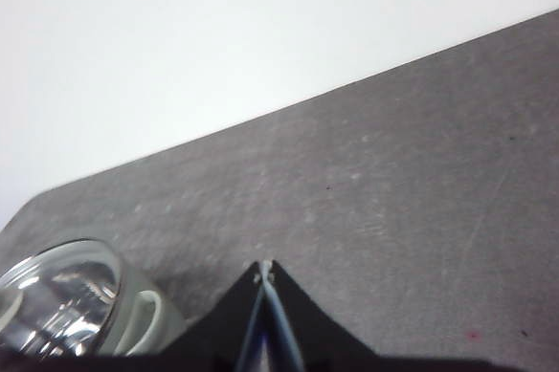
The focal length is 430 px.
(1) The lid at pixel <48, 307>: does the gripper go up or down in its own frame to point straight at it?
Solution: Down
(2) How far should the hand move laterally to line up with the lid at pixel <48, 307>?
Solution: Left by 24 cm
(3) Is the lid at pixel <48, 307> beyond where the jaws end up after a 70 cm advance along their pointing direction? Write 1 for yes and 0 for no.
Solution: 0
